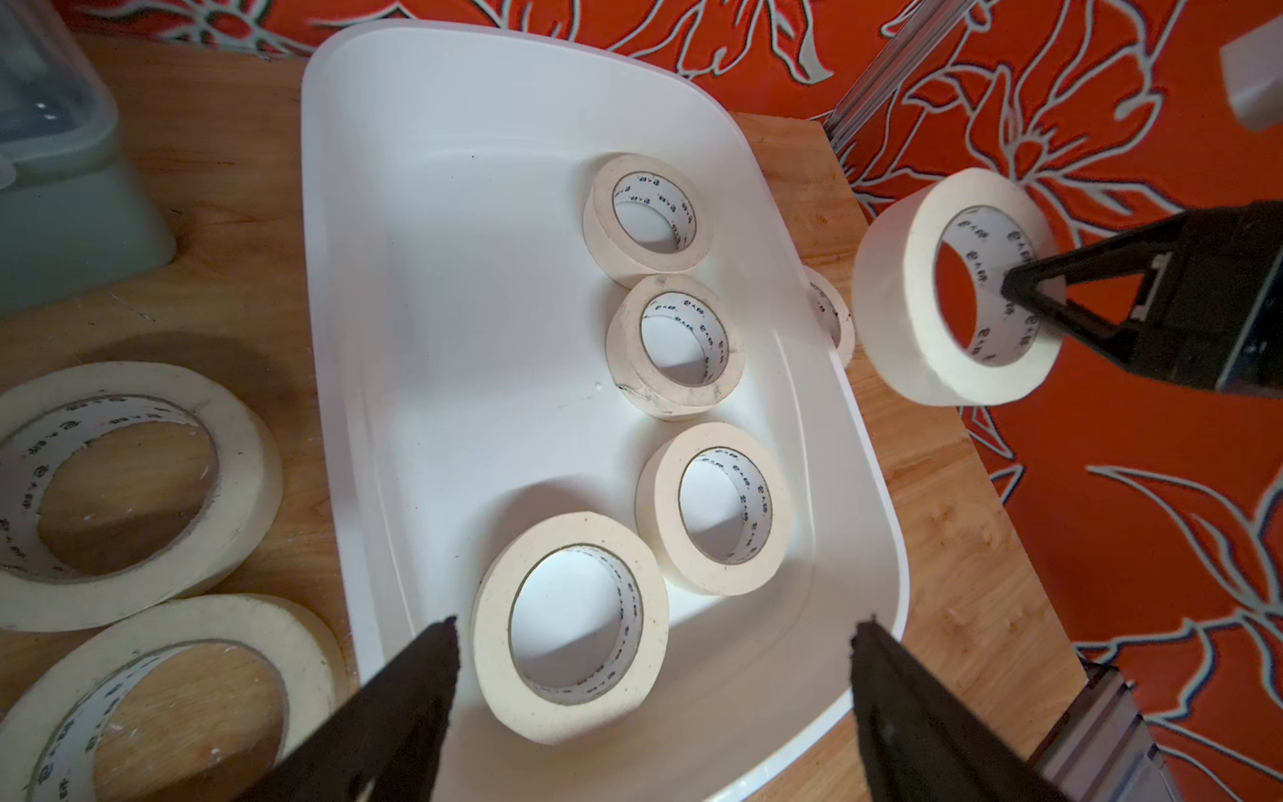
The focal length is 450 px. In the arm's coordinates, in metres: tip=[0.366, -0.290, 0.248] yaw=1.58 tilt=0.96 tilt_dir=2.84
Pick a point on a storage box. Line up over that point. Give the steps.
Storage box: pixel (450, 311)
Spot straight below the gripper: (512, 622)
Offset right in the picture ≈ -0.064 m
Offset up in the picture ≈ 0.194 m
Picture right, in the arm's axes = (cos(yaw), sin(yaw)) = (cos(1.58), sin(1.58)) = (-0.009, 1.000)
Picture up, in the arm's axes = (-sin(yaw), cos(yaw)) = (-1.000, -0.009)
Move = offset right × picture right + offset up × picture up = -0.064 × (-0.009, 1.000) + 0.194 × (-1.000, -0.009) = (-0.193, -0.066) m
Goal = tip + move = (0.366, -0.290) + (-0.193, -0.066) = (0.173, -0.356) m
Length of the move = √((-0.193)² + (-0.066)²) = 0.204 m
Lined up before the move (within 0.02 m)? 0.204 ≥ 0.02, so no
